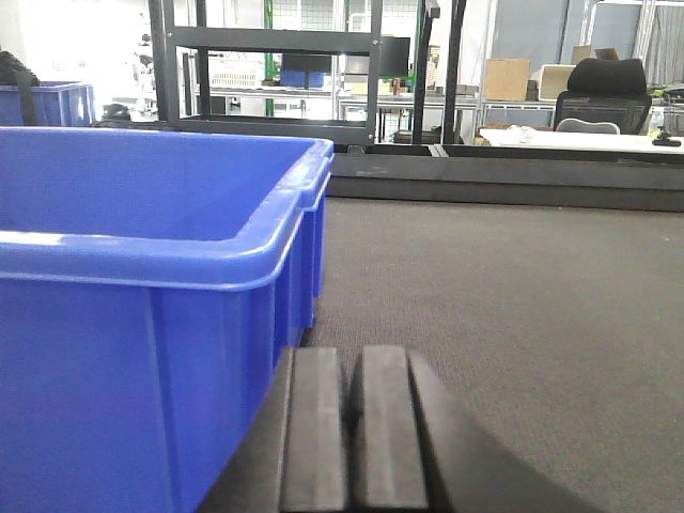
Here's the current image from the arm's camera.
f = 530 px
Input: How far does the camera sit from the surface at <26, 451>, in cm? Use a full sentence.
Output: The depth of the surface at <26, 451> is 24.3 cm.
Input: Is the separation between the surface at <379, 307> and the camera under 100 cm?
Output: Yes
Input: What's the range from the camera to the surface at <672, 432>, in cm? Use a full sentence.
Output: From the viewpoint of this photo, the surface at <672, 432> is 37.1 cm away.
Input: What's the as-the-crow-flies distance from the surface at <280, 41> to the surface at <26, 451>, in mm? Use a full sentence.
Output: A string stretched from the surface at <280, 41> to the surface at <26, 451> would measure 1556 mm.
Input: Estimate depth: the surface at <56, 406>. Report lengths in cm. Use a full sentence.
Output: The surface at <56, 406> sits 23.2 cm from the camera.
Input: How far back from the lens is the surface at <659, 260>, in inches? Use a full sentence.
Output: From where the picture was taken, the surface at <659, 260> is about 28.0 in away.
